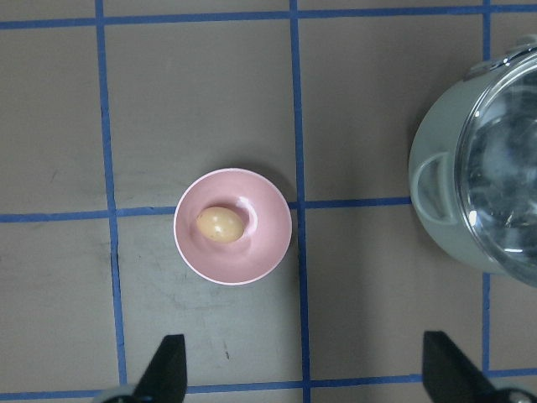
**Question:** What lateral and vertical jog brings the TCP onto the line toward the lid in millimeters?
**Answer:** right by 248 mm, then up by 89 mm

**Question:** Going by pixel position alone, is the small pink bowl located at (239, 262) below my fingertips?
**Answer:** no

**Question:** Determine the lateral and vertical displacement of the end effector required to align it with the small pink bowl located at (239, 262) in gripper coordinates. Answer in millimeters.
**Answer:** left by 52 mm, then down by 51 mm

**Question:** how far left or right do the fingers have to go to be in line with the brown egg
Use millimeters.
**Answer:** left by 74 mm

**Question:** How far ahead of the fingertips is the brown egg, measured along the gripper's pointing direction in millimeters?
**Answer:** ~305 mm

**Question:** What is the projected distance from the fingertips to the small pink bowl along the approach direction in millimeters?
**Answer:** ~319 mm

